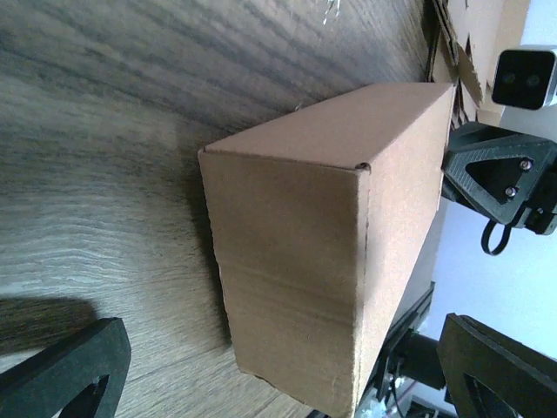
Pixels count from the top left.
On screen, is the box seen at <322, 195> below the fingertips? No.
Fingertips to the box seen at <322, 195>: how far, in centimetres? 4.2 cm.
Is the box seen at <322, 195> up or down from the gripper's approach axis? Up.
